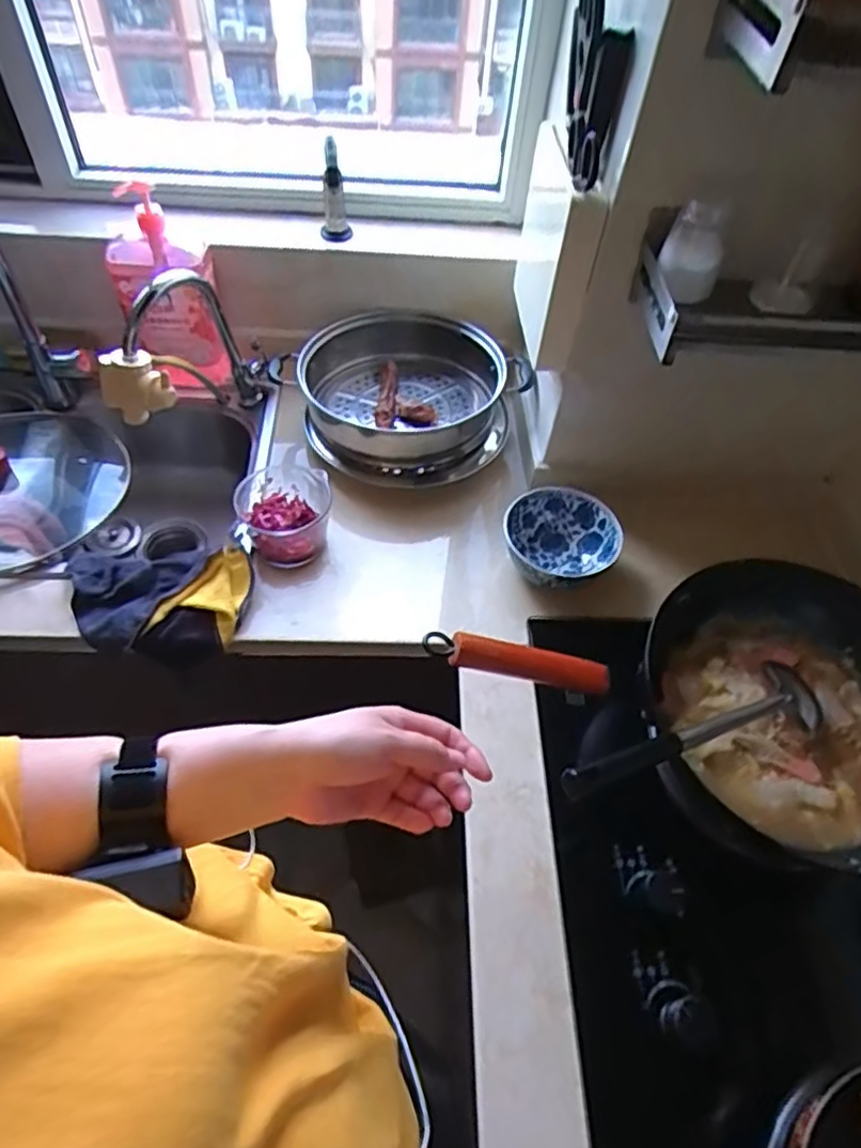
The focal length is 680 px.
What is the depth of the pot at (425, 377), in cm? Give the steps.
Endpoints: (295, 377), (508, 377)
True span ≈ 31.2 cm
Span in pixels = 508 - 295 = 213 px
Distance = focal length × true span / span in pixels = 680 × 31.2 / 213 = 99.6 cm
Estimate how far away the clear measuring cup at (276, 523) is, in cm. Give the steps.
Endpoints: (283, 464), (284, 568)
True span ≈ 13.3 cm
Span in pixels = √((284 - 283)² + (568 - 464)²) = 104 px
Distance = focal length × true span / span in pixels = 680 × 13.3 / 104 = 87.0 cm
